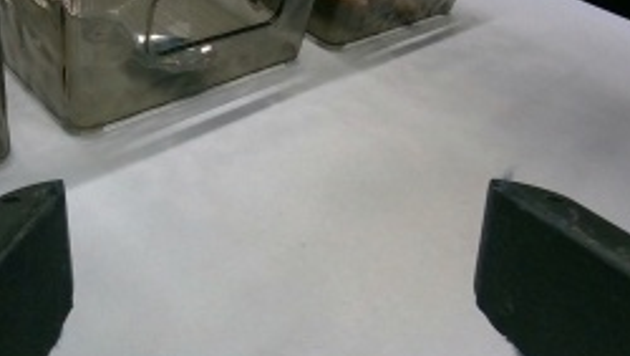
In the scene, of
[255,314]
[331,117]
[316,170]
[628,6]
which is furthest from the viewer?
[628,6]

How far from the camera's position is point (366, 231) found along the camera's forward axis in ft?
0.752

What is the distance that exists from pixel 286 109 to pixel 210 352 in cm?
14.5

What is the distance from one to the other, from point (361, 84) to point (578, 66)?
187 mm

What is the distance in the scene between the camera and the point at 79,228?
0.188 meters

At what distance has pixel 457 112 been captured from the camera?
0.324 m

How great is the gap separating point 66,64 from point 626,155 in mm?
302

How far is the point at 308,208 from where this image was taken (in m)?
0.230

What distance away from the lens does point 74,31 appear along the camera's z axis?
19.2 cm

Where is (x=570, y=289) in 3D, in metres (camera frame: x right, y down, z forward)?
(0.035, 0.015, 0.082)

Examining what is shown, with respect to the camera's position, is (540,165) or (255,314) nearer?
(255,314)

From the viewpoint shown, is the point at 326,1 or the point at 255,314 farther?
the point at 326,1

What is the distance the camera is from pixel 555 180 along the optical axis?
29.5 cm

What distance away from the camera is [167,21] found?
31.3 cm

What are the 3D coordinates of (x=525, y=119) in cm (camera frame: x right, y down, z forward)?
(11.9, -3.4, 33.7)

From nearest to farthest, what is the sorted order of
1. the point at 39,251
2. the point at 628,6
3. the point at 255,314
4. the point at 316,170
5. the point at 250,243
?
the point at 39,251 → the point at 255,314 → the point at 250,243 → the point at 316,170 → the point at 628,6

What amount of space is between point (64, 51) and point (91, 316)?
4.00 inches

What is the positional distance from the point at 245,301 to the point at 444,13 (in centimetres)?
31.3

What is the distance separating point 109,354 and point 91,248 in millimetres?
42

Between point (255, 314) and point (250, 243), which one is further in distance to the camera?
point (250, 243)

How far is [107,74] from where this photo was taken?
0.211 m

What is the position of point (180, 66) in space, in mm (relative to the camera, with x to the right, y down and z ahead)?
(-62, -51, 243)

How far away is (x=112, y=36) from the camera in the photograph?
201 millimetres
